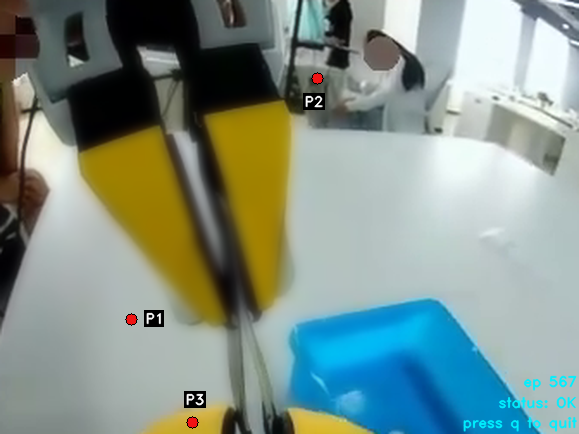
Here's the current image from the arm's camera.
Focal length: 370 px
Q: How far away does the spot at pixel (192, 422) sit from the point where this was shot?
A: 0.084 meters
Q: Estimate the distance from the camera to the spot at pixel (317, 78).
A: 2.276 meters
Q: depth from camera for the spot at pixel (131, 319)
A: 0.264 meters
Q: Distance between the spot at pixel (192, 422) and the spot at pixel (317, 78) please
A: 2.406 meters
